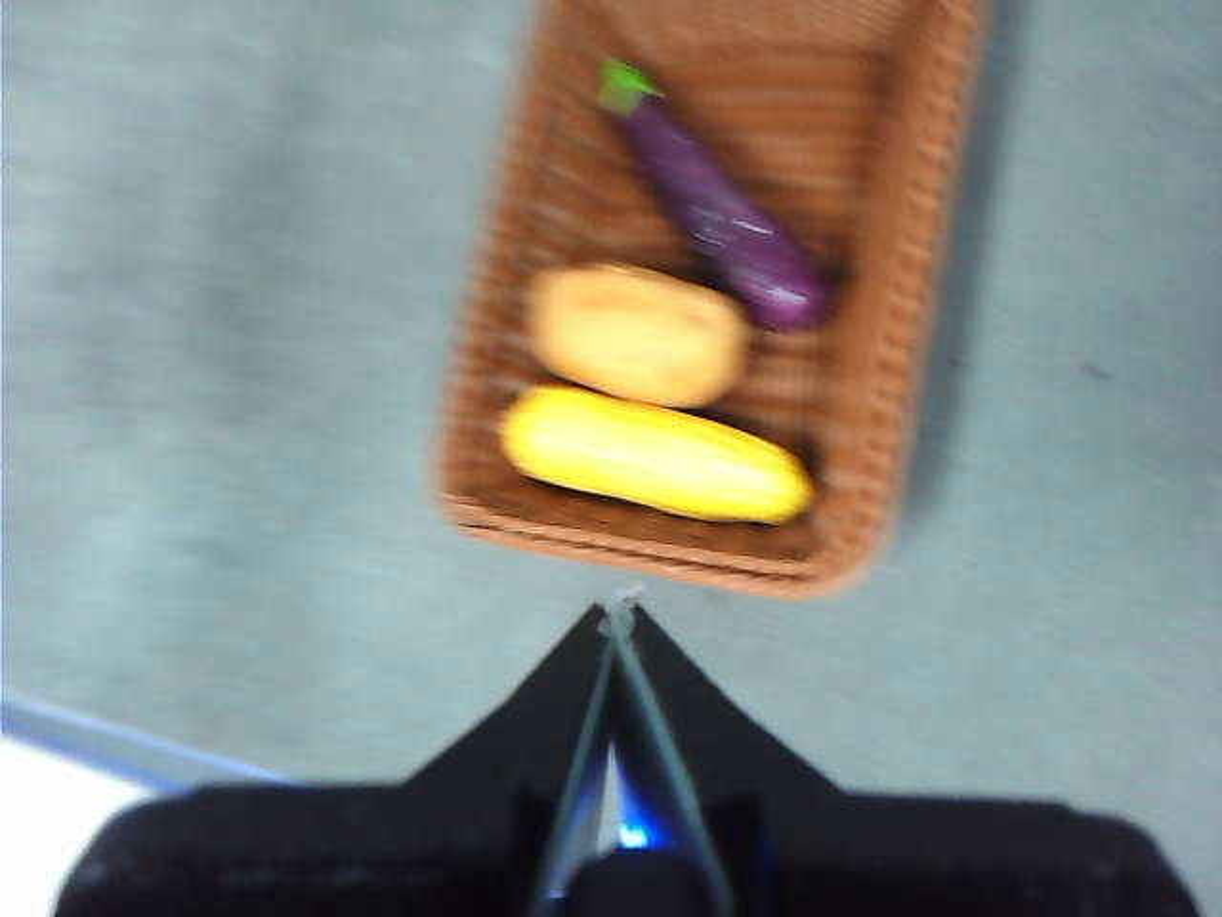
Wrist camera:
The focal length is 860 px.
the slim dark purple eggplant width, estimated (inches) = 1.2
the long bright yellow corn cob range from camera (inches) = 14.6
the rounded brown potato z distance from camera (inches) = 14.2
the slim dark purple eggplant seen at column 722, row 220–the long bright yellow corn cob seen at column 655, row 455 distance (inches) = 4.1
